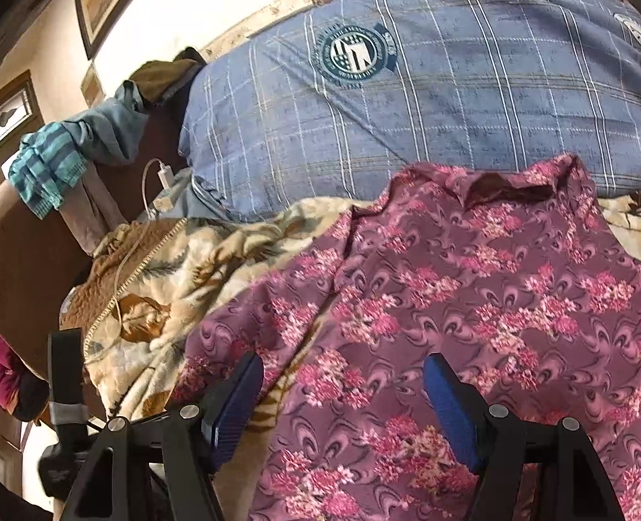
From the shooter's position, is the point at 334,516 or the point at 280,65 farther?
the point at 280,65

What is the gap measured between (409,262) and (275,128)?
1.239 ft

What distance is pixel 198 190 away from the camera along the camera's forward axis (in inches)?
24.37

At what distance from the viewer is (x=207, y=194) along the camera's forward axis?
0.61 meters

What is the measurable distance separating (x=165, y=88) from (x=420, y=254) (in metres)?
0.84

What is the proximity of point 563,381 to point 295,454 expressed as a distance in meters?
0.23

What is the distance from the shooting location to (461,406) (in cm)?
7.0

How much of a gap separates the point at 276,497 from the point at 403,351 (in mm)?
169

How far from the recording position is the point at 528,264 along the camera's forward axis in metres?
0.24

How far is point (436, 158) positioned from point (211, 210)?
0.48 metres

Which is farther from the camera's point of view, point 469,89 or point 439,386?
point 469,89

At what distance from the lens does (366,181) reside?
0.44 meters

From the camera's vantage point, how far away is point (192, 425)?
6.6 cm

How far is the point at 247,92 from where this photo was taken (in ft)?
1.61

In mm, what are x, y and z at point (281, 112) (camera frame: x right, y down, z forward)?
(-78, -285, 472)

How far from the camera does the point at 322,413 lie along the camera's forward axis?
0.20 m

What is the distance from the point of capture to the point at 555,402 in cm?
12.8

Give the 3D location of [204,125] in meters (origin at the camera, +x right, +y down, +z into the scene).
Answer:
(-0.286, -0.332, 0.570)

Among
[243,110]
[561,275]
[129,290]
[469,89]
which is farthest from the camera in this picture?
[243,110]

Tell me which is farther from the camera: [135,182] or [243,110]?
[135,182]

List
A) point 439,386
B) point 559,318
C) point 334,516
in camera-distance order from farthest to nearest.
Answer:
point 559,318
point 334,516
point 439,386

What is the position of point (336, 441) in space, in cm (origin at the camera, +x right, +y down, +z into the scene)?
(1.1, 14.4, 18.5)

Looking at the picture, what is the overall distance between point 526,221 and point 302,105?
41.3 centimetres
